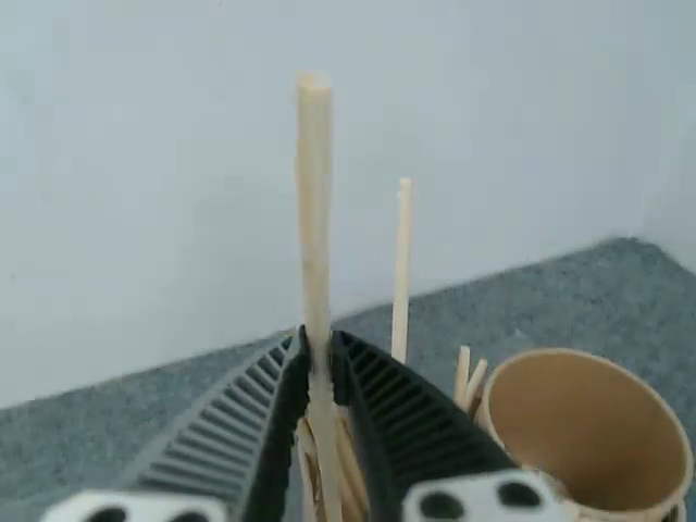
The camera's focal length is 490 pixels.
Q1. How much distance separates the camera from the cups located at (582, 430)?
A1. 228 millimetres

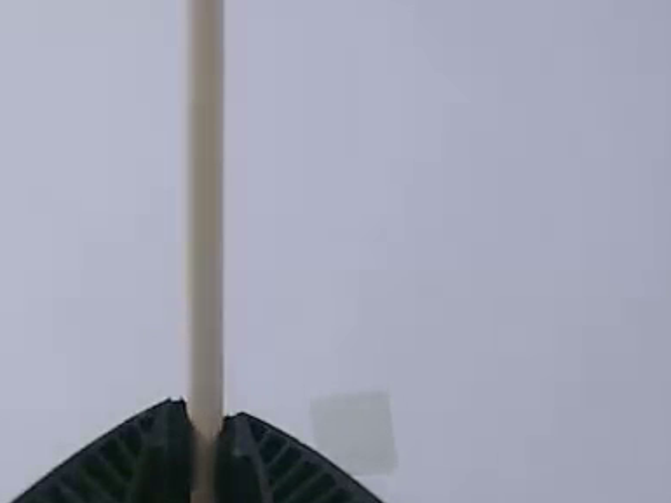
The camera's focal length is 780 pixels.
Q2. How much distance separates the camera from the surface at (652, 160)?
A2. 598 millimetres

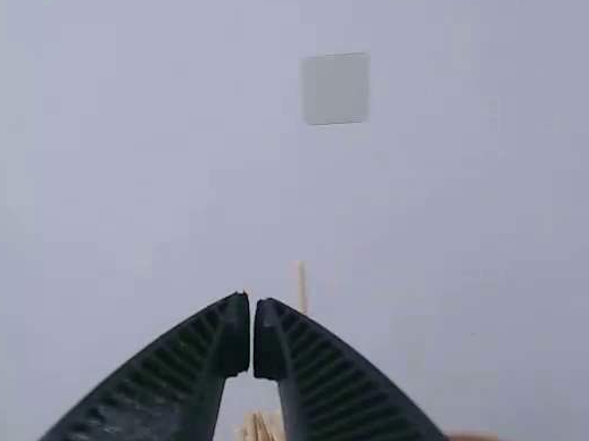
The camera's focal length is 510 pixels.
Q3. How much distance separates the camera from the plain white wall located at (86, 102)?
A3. 464 millimetres

